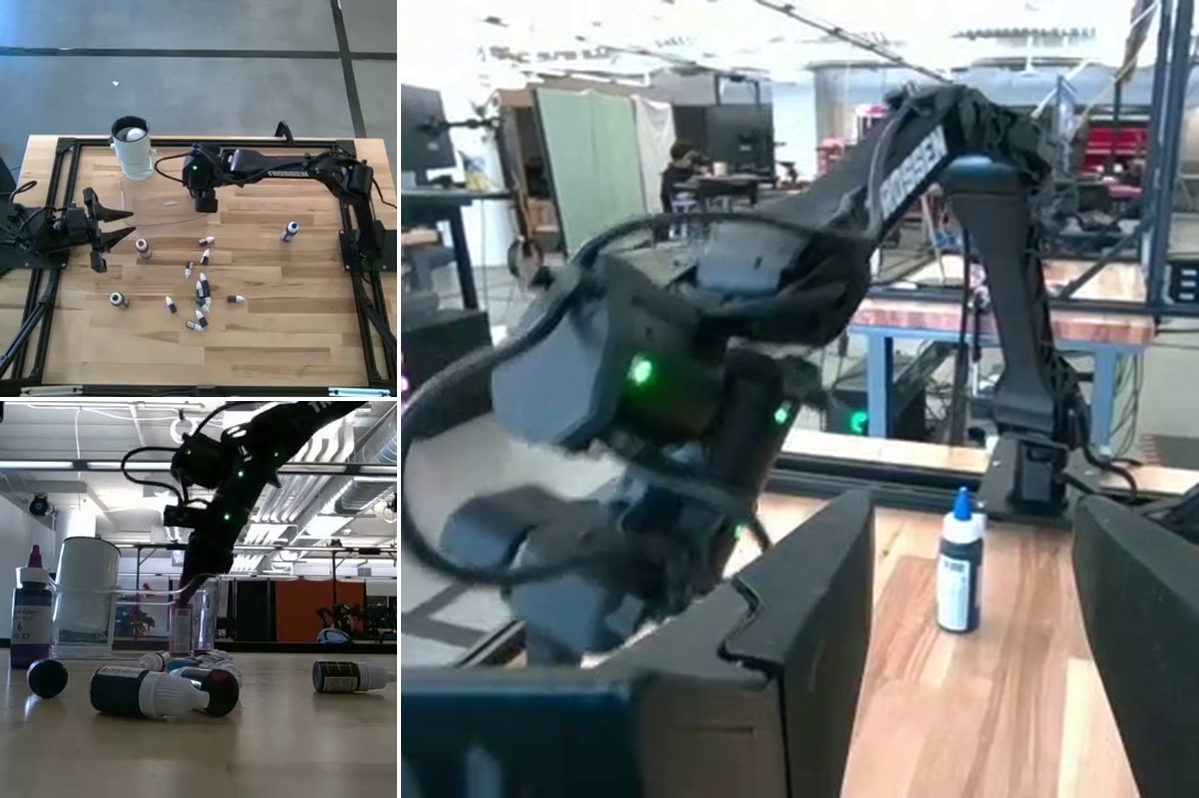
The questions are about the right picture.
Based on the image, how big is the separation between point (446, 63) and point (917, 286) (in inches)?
157.84

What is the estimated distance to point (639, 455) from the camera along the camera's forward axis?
0.313m

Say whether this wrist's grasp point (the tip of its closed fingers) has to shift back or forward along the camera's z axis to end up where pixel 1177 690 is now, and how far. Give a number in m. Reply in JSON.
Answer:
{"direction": "back", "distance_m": 0.037}

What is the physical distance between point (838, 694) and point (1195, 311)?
2.078m

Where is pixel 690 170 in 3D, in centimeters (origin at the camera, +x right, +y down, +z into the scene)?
(-71.2, -153.9, 501.3)

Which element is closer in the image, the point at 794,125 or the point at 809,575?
the point at 809,575

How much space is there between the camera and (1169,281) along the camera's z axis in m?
2.015

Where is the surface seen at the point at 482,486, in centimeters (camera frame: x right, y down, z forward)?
(-124.2, 34.9, 309.1)

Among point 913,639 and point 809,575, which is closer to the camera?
point 809,575

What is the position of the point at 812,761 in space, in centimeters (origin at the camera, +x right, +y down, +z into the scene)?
(0.1, 3.4, 6.7)

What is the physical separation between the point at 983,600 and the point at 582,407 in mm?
446

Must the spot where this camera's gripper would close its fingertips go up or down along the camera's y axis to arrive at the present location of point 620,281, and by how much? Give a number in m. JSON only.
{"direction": "up", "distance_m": 0.067}

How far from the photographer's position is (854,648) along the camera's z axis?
0.086m

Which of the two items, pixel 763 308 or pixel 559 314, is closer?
pixel 559 314

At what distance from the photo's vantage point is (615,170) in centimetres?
458.1

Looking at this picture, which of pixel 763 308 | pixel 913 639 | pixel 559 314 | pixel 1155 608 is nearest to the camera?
pixel 1155 608

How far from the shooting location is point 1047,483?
2.359 ft

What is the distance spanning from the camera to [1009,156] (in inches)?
19.40

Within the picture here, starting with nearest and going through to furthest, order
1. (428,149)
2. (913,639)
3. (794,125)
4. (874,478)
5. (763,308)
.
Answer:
(763,308)
(913,639)
(874,478)
(428,149)
(794,125)

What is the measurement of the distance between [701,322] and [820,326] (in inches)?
2.19

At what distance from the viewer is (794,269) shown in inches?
13.37

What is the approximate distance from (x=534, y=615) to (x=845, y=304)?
0.650 feet

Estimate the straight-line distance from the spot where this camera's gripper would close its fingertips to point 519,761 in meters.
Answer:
0.080

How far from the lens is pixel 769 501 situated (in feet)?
2.720

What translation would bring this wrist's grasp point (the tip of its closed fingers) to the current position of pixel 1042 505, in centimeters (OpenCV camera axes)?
(23.0, 9.5, 63.0)

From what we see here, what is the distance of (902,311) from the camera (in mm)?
1993

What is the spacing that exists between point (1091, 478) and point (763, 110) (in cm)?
458.0
